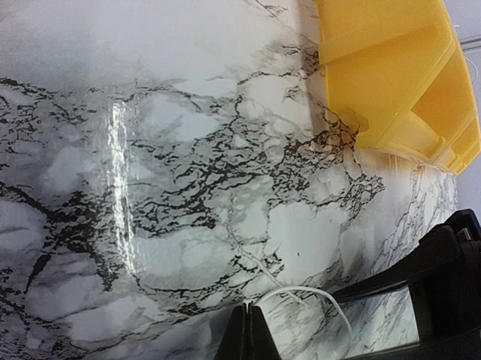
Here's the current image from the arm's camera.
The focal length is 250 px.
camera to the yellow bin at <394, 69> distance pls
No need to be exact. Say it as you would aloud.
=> Ninety-three millimetres.
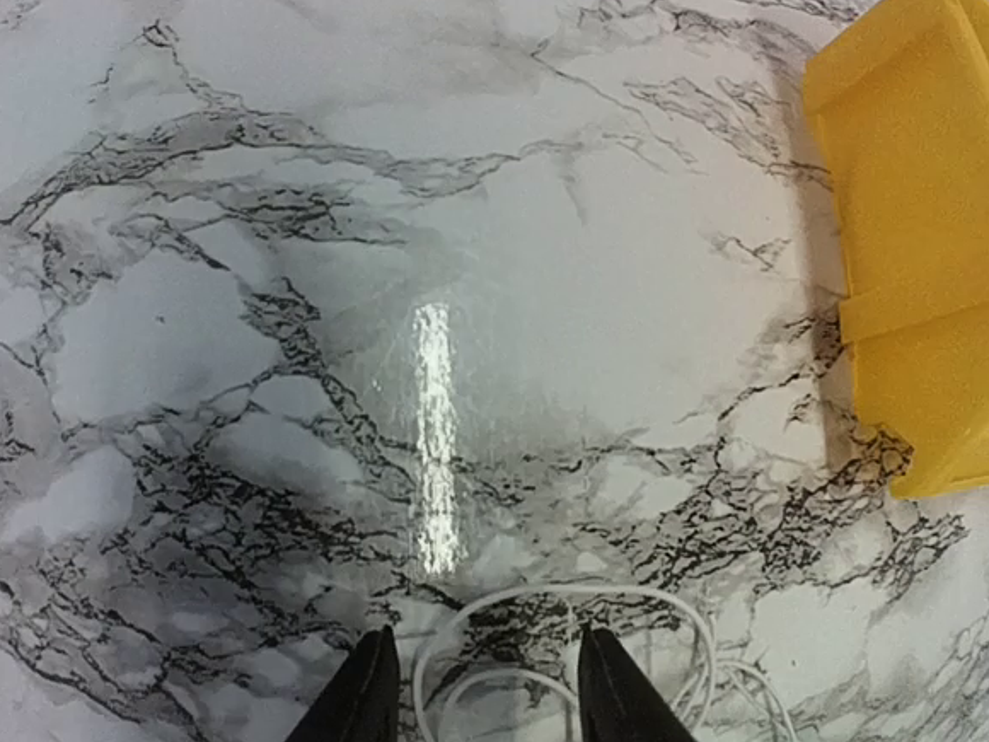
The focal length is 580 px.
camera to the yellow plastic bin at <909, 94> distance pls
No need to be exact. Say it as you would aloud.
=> One hundred thirty-one millimetres.
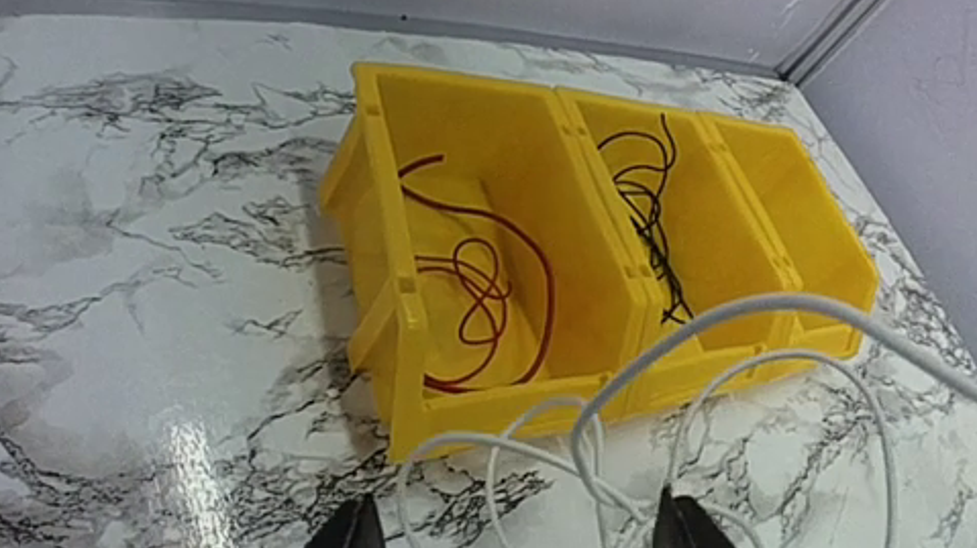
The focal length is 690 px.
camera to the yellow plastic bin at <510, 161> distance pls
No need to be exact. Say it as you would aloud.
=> Three hundred eighty-eight millimetres.
